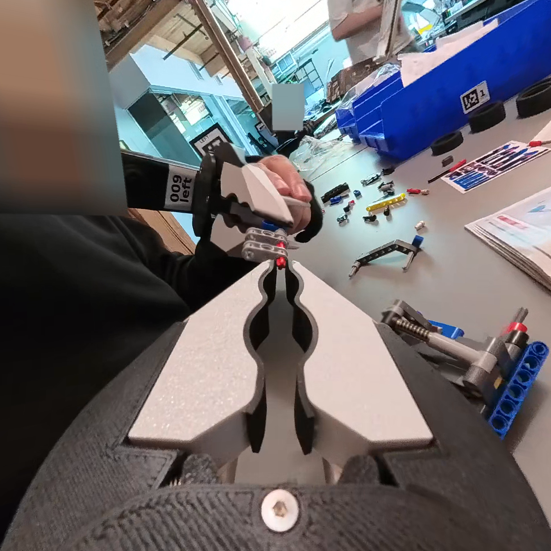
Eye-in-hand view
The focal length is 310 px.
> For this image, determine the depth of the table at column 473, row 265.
About 0.243 metres.
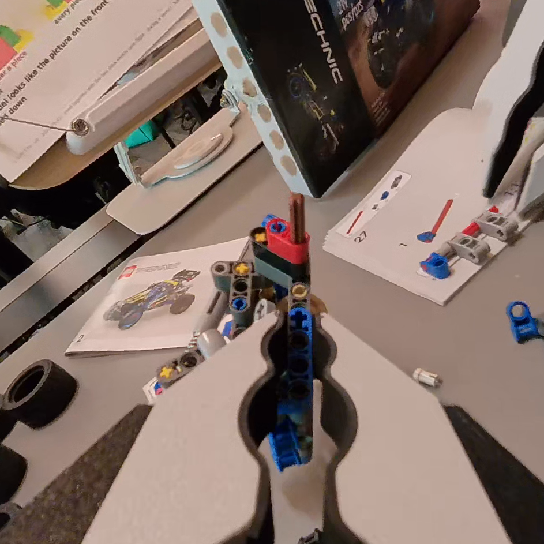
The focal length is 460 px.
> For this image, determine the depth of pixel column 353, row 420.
About 0.089 metres.
